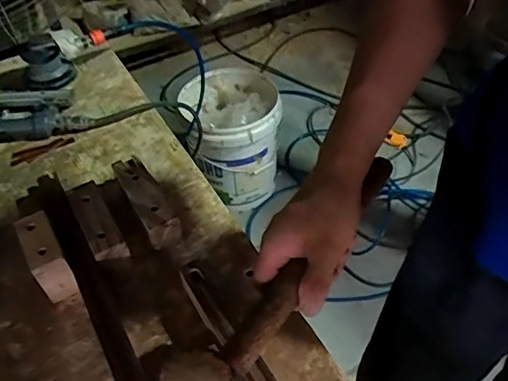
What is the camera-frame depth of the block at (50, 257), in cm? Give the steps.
Edges: (26, 216), (65, 300)
Actual size across the line of sight ≈ 11.9 cm
Apparent size = √((65 − 26)² + (300 − 216)²) = 93 px
Focal length ≈ 520 px
Distance from the camera = focal length × actual size ÷ apparent size = 520 × 11.9 ÷ 93 = 66.5 cm
